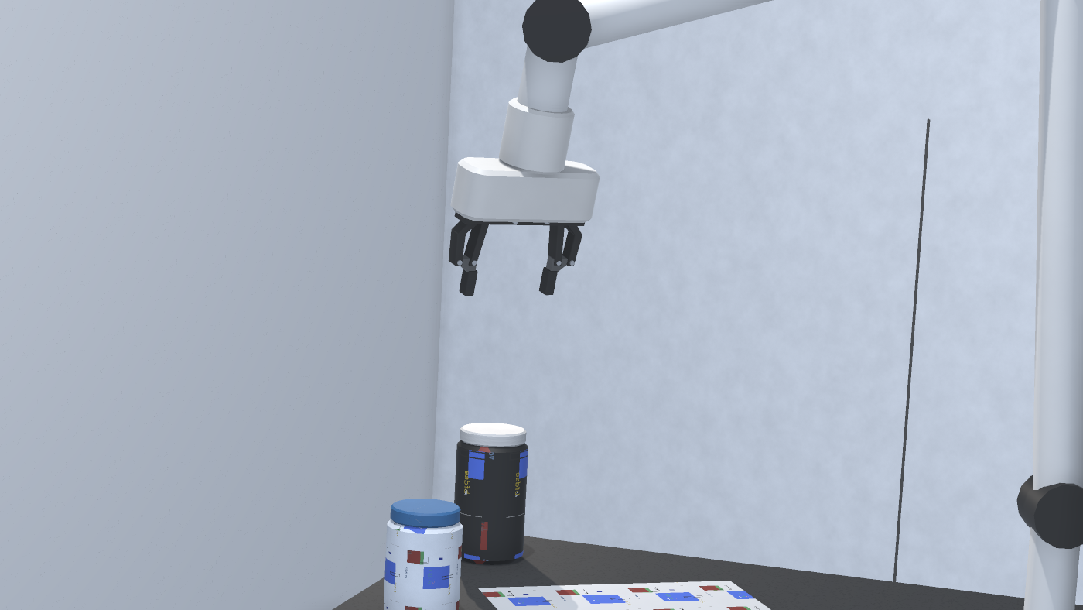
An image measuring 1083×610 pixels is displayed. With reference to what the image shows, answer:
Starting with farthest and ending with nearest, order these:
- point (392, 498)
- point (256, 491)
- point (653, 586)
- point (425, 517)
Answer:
point (392, 498) > point (256, 491) > point (653, 586) > point (425, 517)

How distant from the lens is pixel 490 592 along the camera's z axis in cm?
207.0

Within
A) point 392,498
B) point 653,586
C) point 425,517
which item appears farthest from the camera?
point 392,498

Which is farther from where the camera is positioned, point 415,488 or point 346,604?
point 415,488

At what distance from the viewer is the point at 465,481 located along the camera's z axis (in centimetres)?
218.1

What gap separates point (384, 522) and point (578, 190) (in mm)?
3709

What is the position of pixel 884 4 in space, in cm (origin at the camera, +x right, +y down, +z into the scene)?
(80.2, -70.3, 445.3)

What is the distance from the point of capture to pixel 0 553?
171.94 inches

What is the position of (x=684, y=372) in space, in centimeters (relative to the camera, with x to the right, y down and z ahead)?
(36.8, 17.4, 488.4)

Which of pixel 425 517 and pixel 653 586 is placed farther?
pixel 653 586

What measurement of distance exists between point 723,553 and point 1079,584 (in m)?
0.955

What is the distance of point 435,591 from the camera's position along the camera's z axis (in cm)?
193.5

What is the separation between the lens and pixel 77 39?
14.333ft

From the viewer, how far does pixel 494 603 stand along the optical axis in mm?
2028

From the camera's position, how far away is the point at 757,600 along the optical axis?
2094mm

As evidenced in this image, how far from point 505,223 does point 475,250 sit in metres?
0.037

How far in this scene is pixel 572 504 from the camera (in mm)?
5152

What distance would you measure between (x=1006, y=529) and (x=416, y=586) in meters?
2.687

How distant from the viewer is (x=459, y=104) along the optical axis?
533.0 centimetres

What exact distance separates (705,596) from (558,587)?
163 millimetres

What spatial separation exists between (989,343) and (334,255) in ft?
5.747

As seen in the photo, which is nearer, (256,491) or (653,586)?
(653,586)

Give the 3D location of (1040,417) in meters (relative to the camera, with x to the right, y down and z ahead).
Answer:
(0.462, 0.104, 1.764)
